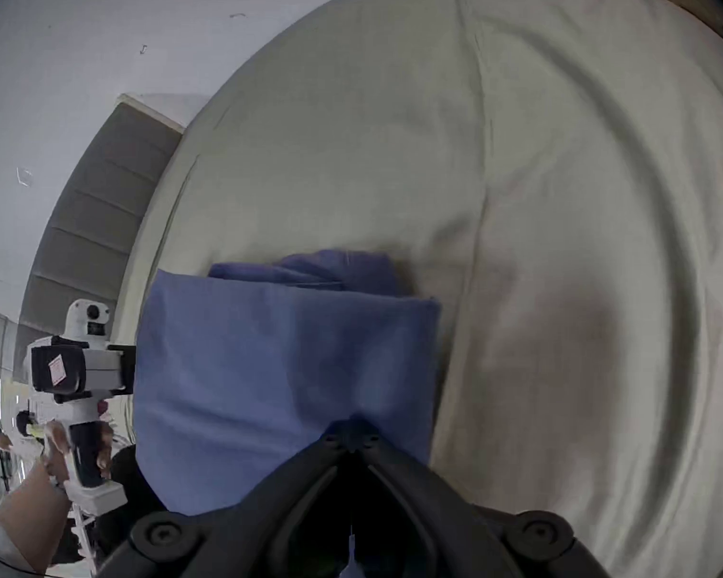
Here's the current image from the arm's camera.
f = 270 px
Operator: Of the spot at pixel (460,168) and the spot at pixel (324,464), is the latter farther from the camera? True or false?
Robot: False.
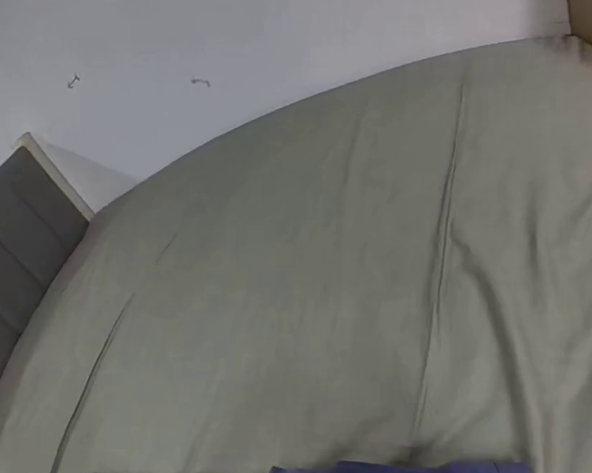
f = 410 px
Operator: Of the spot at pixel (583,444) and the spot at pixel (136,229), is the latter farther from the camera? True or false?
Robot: True.
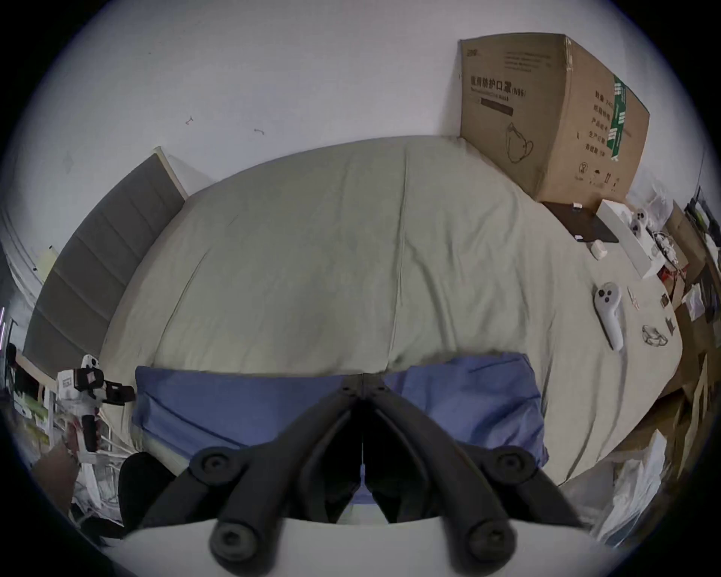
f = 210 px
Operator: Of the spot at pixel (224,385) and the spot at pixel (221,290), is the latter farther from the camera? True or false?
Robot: True.
